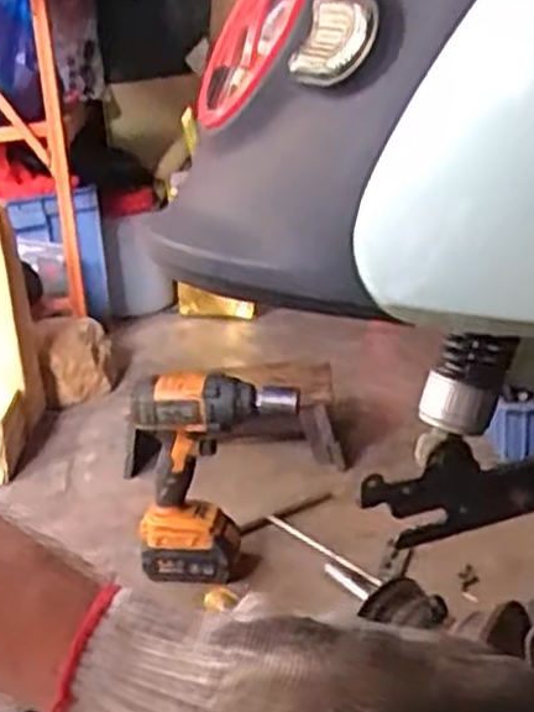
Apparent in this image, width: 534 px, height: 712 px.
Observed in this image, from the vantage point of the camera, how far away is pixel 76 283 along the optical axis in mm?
1861

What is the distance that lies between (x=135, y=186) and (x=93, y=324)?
0.491m

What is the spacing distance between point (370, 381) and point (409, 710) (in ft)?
4.422

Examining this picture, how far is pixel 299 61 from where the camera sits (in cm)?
37.6

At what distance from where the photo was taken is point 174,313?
6.802 ft

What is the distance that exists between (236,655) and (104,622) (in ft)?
0.137

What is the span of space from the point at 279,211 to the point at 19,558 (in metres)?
0.187

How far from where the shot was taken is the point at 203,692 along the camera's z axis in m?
0.241

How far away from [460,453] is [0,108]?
4.176 feet

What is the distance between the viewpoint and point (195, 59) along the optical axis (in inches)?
93.02

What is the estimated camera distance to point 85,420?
1.598m

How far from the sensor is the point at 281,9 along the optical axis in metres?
0.525

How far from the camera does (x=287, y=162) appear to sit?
0.394 metres

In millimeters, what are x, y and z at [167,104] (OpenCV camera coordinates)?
(-271, -668, 2470)

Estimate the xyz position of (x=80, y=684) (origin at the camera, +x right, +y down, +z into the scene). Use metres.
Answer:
(-0.053, 0.094, 0.248)

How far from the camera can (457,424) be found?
0.646m

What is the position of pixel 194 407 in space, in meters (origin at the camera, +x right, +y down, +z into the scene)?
(-0.078, 0.056, 0.964)
